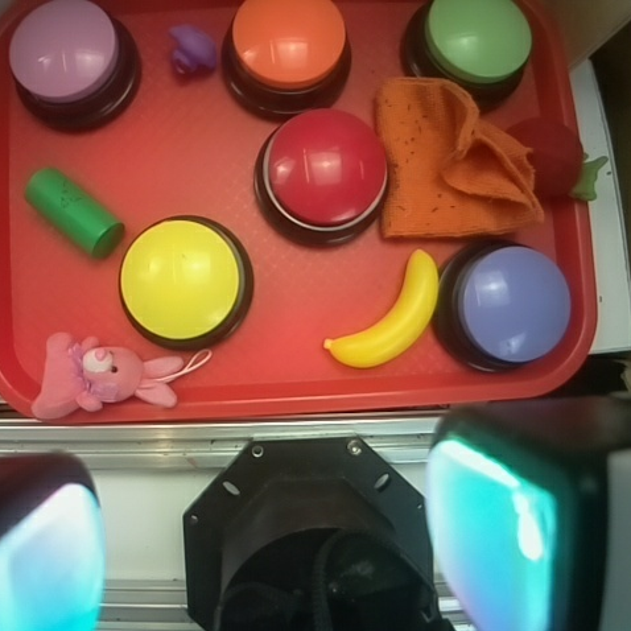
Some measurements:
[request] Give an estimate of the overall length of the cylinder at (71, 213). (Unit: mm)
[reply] About 65 mm
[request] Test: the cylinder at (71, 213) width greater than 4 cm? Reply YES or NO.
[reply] NO
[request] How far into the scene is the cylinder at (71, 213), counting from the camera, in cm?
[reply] About 25.9 cm
